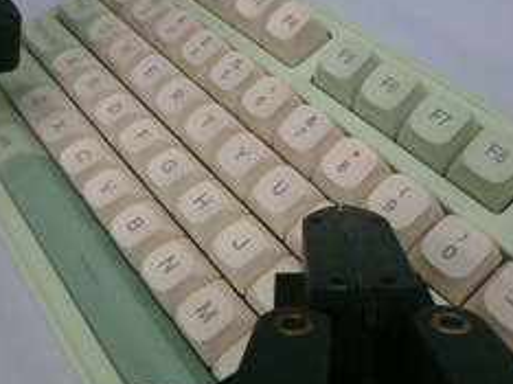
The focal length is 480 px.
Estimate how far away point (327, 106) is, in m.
0.15
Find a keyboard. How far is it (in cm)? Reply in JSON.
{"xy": [202, 110], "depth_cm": 16.0}
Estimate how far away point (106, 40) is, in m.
0.19
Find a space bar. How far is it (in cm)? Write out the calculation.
Position in the image: (154, 356)
Edge pixels: (76, 299), (125, 263)
Size in pixels = √((125 − 76)² + (299 − 263)²) = 61 px
Real size ≈ 1.7 cm
Distance from the camera = focal length × real size ÷ size in pixels = 480 × 1.7 ÷ 61 = 13.4 cm
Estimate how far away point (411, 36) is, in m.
0.21
